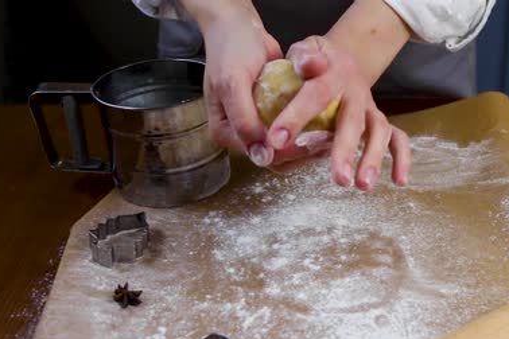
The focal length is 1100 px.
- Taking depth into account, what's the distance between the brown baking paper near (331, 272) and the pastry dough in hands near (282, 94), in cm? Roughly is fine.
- approx 12 centimeters
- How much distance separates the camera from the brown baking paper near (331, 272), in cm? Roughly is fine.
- Close to 75 centimeters.
